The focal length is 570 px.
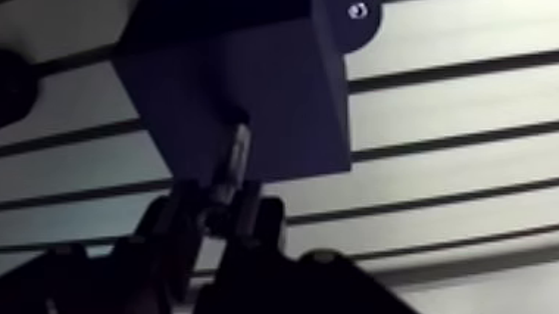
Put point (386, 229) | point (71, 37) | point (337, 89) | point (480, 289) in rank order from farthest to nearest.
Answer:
1. point (480, 289)
2. point (386, 229)
3. point (71, 37)
4. point (337, 89)

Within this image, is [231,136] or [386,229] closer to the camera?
[231,136]

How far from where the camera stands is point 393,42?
26.3 cm

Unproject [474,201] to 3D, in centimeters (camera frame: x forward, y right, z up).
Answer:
(34.3, 12.3, -2.8)

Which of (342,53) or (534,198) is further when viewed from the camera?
(534,198)

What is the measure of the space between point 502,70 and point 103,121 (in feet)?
0.72

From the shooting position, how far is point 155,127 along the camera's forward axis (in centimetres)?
21.6

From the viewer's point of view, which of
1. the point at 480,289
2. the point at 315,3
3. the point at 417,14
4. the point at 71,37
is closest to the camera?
the point at 315,3

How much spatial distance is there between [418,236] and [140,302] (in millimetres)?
281

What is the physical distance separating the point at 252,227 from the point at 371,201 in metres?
0.20

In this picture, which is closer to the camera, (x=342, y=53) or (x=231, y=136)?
(x=231, y=136)

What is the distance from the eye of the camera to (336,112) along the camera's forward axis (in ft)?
0.67

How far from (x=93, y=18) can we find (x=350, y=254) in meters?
0.24

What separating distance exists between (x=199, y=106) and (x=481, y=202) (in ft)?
0.70

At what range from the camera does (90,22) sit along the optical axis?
0.27m

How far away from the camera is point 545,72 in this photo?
268 mm

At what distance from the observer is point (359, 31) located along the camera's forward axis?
24.5cm

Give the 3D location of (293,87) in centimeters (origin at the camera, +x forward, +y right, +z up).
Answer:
(19.8, 0.5, 2.4)

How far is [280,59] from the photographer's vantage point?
0.624ft

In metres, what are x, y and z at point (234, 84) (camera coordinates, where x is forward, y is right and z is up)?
(0.200, -0.016, 0.026)

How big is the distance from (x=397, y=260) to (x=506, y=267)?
0.08 meters

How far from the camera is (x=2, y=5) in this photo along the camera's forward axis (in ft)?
0.85

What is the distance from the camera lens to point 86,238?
398 mm
